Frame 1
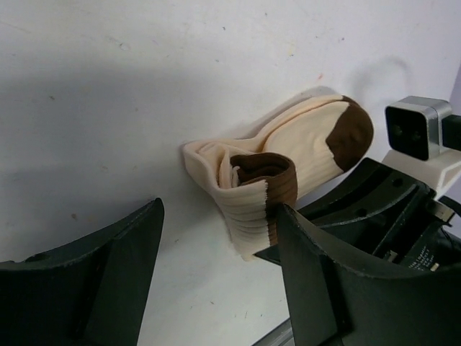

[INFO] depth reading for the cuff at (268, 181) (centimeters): 14.0
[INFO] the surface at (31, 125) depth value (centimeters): 10.6
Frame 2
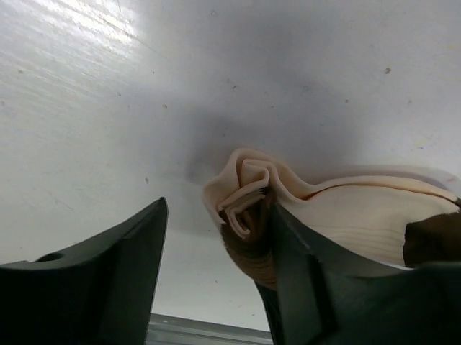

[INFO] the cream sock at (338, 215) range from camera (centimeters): 19.5
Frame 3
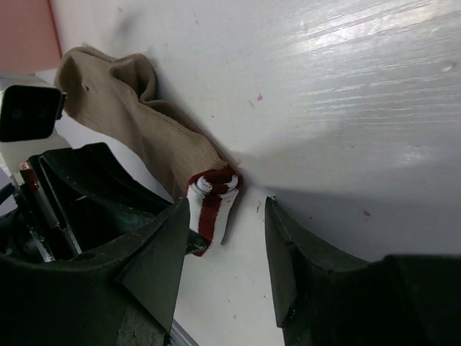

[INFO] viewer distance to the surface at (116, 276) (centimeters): 6.3
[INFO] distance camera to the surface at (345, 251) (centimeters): 12.2
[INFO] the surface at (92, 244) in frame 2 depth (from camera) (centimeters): 8.6
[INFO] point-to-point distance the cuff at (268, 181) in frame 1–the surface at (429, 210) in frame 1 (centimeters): 12.8
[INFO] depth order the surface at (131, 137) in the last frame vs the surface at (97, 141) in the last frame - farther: surface at (97, 141) in the last frame
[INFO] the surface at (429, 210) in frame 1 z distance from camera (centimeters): 18.9
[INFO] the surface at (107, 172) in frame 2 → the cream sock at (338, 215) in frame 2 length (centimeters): 15.4
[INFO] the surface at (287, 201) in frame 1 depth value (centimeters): 15.1
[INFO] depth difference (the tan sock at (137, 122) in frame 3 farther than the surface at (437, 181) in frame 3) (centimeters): 11.9
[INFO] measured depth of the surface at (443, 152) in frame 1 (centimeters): 20.8
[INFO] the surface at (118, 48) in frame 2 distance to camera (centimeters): 12.3
